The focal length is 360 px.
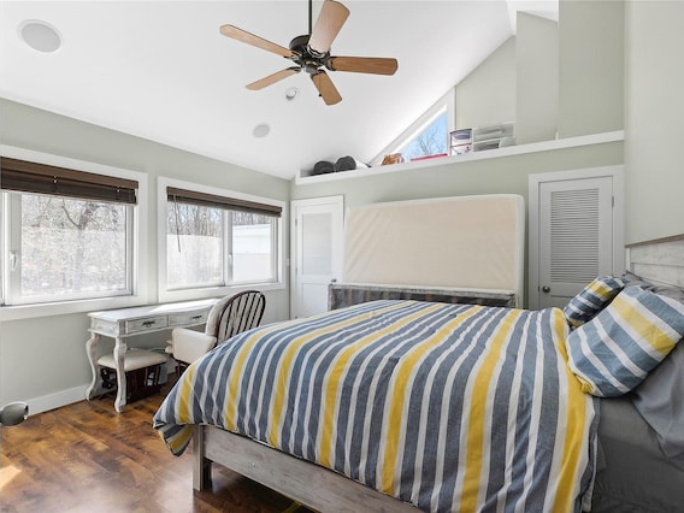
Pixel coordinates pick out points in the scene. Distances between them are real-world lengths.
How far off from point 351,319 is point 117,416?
2024 millimetres

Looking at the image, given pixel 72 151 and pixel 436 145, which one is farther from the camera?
pixel 436 145

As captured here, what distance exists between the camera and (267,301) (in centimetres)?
496

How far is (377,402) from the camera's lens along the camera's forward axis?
1352 mm

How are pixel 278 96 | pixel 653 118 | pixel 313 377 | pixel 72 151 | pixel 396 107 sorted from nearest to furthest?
pixel 313 377, pixel 653 118, pixel 72 151, pixel 278 96, pixel 396 107

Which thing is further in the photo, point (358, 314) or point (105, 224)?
point (105, 224)

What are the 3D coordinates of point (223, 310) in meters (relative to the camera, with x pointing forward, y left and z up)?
(2.85, 0.93, -0.42)

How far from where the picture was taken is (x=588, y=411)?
1.08 meters

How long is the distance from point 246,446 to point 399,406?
0.82m

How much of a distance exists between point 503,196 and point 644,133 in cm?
112

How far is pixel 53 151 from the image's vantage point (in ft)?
9.66

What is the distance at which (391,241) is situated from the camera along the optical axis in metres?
3.95

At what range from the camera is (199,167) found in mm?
4069

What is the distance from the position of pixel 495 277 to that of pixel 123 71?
3598mm

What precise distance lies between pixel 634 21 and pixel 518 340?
2849 millimetres

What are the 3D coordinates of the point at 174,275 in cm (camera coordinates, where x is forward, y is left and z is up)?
(387, 179, -20)

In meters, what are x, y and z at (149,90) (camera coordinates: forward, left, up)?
(3.14, 1.65, 1.43)

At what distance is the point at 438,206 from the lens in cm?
367

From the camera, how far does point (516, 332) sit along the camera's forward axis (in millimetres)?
1831

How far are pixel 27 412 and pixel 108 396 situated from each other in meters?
3.04

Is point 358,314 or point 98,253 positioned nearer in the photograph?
point 358,314

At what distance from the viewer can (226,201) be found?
4.33m

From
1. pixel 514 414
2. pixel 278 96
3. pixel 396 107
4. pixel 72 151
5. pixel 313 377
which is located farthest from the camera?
pixel 396 107
